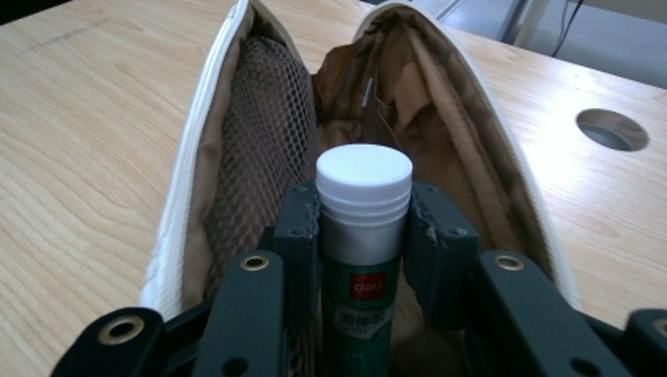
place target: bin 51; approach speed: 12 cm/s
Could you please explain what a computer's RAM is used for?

RAM temporarily holds the data and programs that a computer is currently using.

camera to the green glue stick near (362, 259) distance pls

About 3.5 in.

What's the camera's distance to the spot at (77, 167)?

About 9.1 in.

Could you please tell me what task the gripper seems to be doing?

Putting a glue stick into, or taking it out of, a pouch.

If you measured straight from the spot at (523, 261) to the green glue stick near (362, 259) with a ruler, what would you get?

About 1.5 in.

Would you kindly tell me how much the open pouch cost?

Sorry, the photo can't tell me its price.

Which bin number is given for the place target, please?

The place target is bin 51.

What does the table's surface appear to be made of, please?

It appears to be made of wood or a wood-look laminate.

